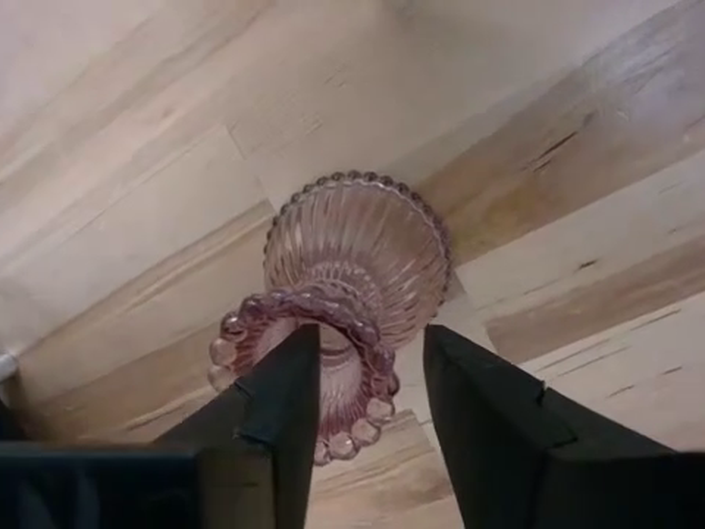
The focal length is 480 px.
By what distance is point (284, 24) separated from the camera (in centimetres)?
15.8

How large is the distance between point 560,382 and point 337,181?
0.11 metres

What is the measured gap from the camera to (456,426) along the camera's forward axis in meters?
0.08

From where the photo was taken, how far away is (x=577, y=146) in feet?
0.51

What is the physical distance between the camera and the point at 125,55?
168mm

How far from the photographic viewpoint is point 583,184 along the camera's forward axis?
6.26 inches

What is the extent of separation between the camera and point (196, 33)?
0.16m

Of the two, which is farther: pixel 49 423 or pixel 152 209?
pixel 49 423

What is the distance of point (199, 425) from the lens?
61mm

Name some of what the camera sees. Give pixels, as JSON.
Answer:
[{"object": "pale pink ribbed glass holder", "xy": [353, 257]}]

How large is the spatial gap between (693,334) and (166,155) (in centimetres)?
19.7

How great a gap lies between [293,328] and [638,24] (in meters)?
0.14

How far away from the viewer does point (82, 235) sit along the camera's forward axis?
18.9 centimetres

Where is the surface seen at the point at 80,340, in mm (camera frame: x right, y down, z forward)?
(-121, 33, 203)

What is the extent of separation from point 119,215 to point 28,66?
0.211 ft

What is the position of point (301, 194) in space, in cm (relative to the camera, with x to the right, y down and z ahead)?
(-1.8, -2.5, 16.8)

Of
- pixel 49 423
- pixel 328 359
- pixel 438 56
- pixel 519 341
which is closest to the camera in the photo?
pixel 328 359
